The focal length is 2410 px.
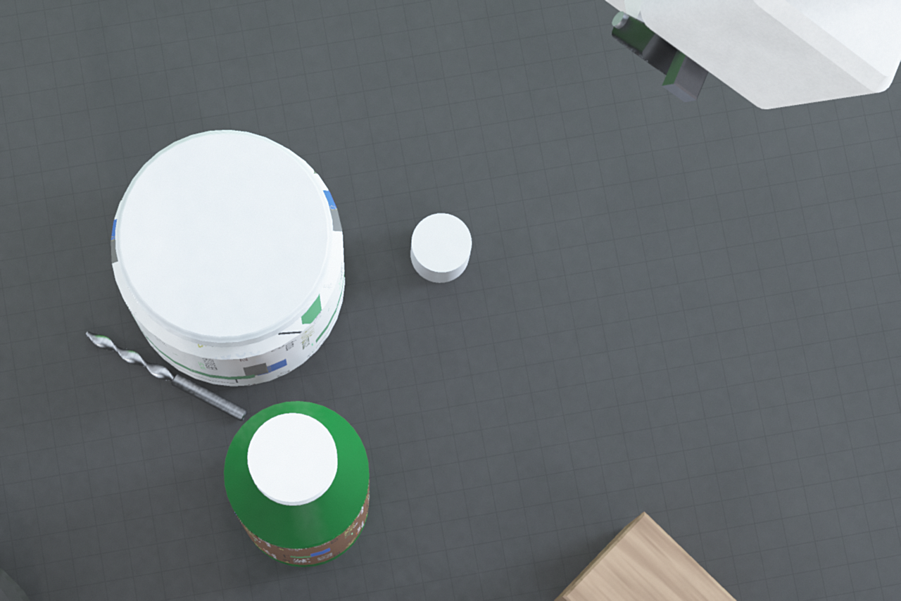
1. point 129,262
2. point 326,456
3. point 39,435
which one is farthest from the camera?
point 39,435

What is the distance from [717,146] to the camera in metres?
1.01

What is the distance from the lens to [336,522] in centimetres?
85.4

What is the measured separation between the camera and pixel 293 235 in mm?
896

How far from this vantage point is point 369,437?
98.1cm

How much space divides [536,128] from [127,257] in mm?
200

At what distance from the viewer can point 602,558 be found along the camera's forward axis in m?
0.91

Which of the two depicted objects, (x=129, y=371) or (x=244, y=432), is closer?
(x=244, y=432)

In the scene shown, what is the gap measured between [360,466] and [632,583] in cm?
12.1

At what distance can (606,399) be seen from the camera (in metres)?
0.99

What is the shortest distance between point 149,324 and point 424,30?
7.52 inches

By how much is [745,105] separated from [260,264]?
237 mm

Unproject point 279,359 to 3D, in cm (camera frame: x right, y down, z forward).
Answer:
(-6.6, 2.3, 93.7)

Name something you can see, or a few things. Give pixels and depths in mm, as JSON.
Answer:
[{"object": "bottle", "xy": [298, 483], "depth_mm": 812}]

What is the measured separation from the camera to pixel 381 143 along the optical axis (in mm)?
1003

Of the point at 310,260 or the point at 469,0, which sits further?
the point at 469,0

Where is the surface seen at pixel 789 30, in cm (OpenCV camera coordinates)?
(8.0, -6.3, 56.6)

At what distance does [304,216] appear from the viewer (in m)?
0.90
